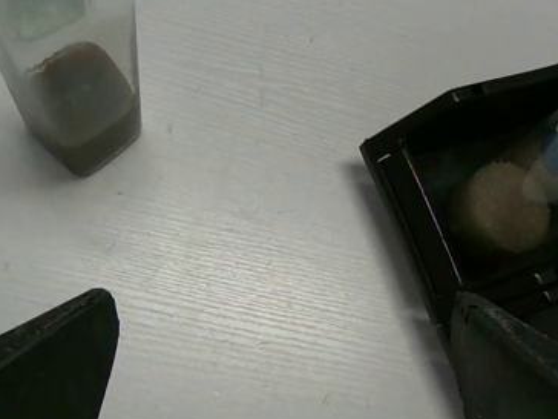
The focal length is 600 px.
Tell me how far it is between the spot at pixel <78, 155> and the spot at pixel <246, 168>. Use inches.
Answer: 4.0 inches
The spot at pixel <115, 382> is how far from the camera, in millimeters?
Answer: 328 millimeters
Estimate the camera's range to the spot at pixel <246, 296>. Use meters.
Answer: 0.357 meters
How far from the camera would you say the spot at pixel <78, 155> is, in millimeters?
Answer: 334 millimeters
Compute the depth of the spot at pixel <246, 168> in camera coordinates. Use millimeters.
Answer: 383 millimeters
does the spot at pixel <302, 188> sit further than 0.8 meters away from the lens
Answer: no
